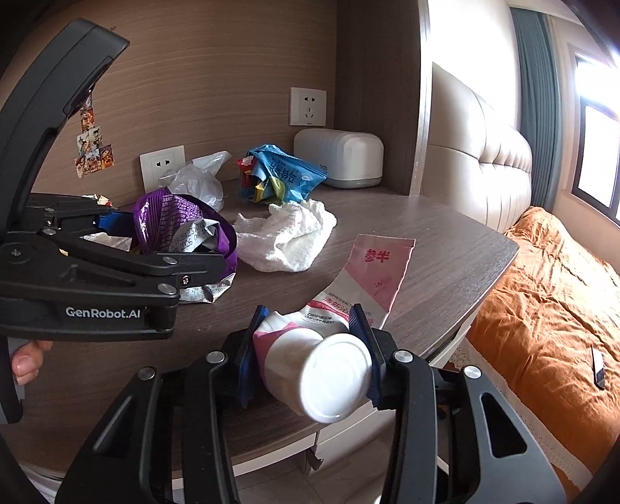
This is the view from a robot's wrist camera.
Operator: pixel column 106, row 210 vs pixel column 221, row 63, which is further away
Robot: pixel column 221, row 63
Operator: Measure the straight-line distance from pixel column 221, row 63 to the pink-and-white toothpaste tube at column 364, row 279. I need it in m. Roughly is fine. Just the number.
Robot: 0.44
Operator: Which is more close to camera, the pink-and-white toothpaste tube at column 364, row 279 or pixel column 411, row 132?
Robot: pink-and-white toothpaste tube at column 364, row 279
